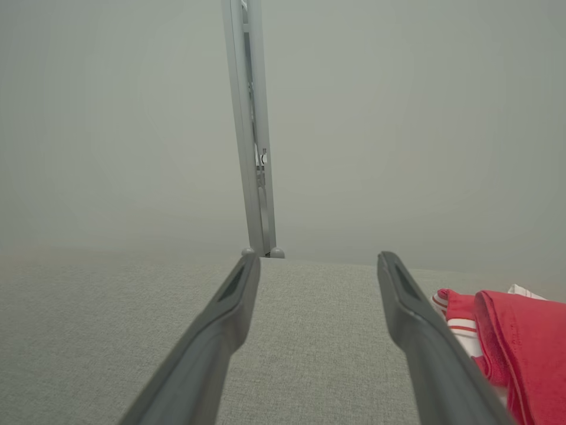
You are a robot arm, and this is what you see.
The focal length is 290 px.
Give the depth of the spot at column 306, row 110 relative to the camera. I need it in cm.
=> 66.4 cm
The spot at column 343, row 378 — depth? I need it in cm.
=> 23.1 cm
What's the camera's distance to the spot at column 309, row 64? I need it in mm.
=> 634 mm
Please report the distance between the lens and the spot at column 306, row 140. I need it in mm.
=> 684 mm
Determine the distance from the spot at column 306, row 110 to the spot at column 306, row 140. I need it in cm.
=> 6.5 cm
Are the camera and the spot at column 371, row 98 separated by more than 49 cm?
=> yep
